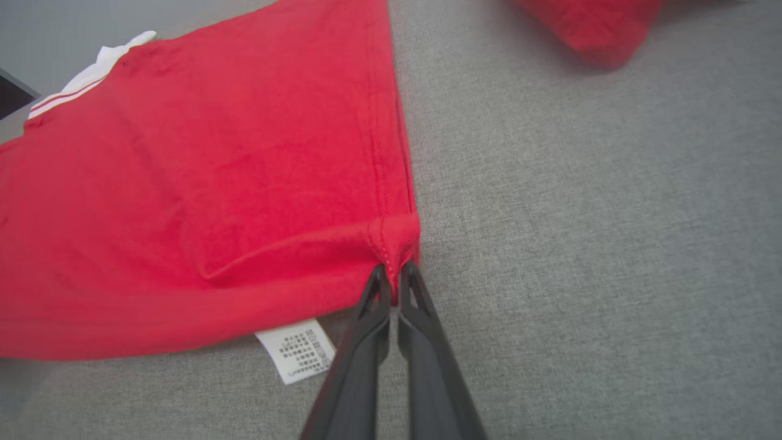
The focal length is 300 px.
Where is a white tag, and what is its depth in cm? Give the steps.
Pixel: (297, 343)
Edge pixels: (288, 325), (307, 377)
Span in the image = sqrt((307 - 288)^2 + (377 - 325)^2) = 55 px
Real span: about 2.5 cm
Distance from the camera = focal length * real span / span in the image = 300 * 2.5 / 55 = 13.6 cm
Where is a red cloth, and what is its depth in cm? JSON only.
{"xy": [208, 208], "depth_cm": 17.3}
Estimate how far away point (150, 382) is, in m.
0.16
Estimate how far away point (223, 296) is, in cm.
14.9
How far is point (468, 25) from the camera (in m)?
0.19
